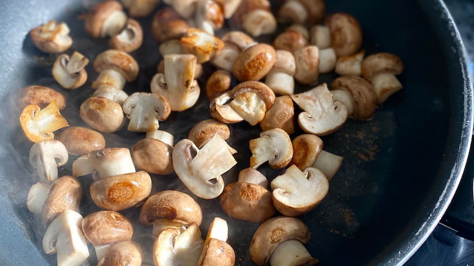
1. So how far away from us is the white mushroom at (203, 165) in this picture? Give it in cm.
About 35.3 centimeters from the camera.
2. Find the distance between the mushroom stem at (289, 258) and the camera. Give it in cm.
33.5 centimeters, roughly.
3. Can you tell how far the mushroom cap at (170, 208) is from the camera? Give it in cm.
It's 33.6 centimeters away.
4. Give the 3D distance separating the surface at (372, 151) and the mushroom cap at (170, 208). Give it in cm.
Approximately 12.9 centimeters.
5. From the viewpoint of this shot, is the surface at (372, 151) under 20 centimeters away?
No
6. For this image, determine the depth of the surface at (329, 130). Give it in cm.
It's 38.1 centimeters away.
